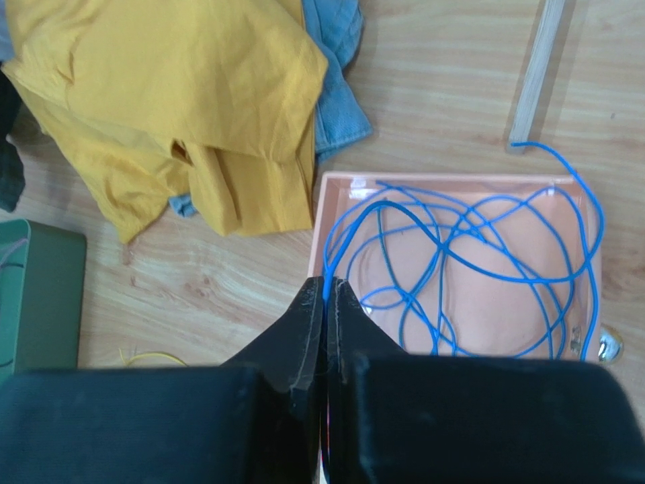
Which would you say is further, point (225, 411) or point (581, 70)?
point (581, 70)

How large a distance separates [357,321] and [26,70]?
329 mm

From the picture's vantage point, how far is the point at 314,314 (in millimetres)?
108

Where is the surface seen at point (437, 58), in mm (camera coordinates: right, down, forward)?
(89, -141, 330)

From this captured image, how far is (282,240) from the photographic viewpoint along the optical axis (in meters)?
0.346

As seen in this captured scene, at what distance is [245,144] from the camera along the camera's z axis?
278 millimetres

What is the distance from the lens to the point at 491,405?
32mm

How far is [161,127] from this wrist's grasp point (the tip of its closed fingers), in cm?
16.6

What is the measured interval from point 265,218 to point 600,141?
0.236m

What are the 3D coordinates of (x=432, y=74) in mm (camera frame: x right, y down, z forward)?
(84, -128, 329)

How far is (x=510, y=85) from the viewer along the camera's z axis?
308 mm

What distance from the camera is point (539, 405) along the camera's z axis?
3.2cm

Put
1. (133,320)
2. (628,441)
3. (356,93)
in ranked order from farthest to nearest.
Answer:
(133,320) → (356,93) → (628,441)

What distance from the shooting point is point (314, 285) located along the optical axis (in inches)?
5.30

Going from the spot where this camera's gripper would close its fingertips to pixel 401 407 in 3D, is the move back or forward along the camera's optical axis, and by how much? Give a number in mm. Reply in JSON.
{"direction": "back", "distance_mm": 117}

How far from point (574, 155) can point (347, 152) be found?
0.521 feet

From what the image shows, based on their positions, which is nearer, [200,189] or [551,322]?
[551,322]

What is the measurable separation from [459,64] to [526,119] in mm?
77

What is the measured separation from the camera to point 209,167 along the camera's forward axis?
10.71 inches

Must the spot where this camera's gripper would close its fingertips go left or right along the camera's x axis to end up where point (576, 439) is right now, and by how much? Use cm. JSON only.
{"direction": "right", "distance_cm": 1.8}

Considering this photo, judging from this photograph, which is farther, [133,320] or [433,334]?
[133,320]

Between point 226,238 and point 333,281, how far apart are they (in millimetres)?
239

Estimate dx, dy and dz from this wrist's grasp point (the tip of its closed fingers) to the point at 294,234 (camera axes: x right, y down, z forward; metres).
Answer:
(-0.022, -0.022, 0.194)

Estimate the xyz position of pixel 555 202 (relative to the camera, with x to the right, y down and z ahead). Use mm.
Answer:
(152, -26, 279)

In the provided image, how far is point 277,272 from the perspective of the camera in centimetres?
34.2

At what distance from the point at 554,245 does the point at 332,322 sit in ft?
0.750

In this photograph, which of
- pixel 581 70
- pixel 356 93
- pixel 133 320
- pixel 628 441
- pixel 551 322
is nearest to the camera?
pixel 628 441
